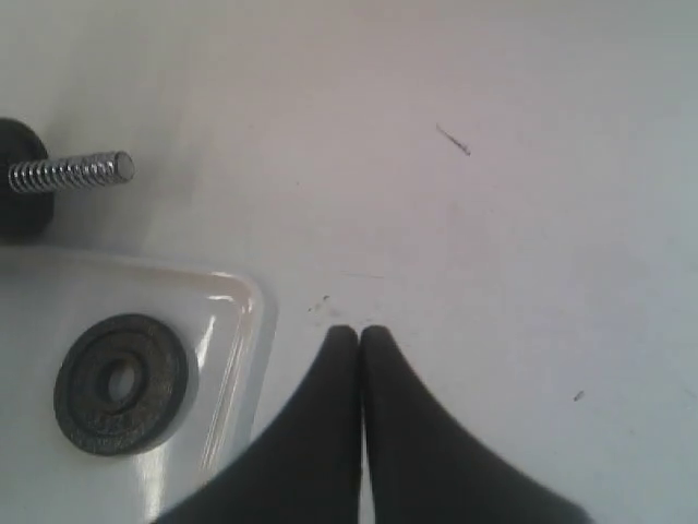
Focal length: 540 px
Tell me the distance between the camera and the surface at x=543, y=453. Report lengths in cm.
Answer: 30.8 cm
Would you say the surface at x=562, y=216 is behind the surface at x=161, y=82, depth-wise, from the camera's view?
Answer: nope
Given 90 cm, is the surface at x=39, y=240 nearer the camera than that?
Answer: yep
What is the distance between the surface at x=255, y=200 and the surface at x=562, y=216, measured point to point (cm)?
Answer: 22.5 cm
